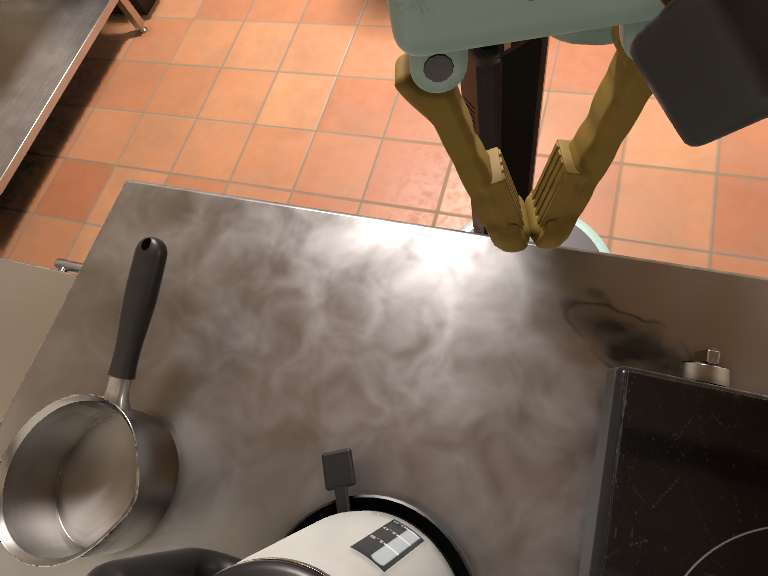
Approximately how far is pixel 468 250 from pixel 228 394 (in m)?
0.28

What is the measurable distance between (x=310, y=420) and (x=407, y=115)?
1.46 meters

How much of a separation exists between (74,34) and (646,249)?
2.17 metres

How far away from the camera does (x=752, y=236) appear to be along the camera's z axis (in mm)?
1356

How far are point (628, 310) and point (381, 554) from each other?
12.11 inches

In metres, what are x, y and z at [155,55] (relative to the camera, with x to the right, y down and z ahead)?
(-0.951, -0.968, 2.132)

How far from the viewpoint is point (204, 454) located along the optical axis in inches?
19.33

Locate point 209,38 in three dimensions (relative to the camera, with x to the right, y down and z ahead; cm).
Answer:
(-71.7, -102.5, 210.4)

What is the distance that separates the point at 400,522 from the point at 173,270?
14.72 inches

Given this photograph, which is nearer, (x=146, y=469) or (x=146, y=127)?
(x=146, y=469)

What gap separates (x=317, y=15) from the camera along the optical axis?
2.03m

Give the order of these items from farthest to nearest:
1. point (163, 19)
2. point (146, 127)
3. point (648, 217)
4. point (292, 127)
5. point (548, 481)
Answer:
point (163, 19) > point (146, 127) > point (292, 127) > point (648, 217) > point (548, 481)

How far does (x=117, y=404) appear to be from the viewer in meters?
0.47

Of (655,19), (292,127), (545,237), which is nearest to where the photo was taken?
(655,19)

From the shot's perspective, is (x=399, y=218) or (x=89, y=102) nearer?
(x=399, y=218)

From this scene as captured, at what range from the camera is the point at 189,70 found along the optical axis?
2054mm

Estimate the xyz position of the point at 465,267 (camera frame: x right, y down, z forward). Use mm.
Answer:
(81, -20, 511)

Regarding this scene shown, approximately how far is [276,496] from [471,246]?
30.1 cm

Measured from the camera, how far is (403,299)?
20.11 inches

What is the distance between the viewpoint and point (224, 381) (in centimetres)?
51.6

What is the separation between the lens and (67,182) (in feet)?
6.40

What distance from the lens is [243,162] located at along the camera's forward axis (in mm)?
1811

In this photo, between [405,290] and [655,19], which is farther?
[405,290]
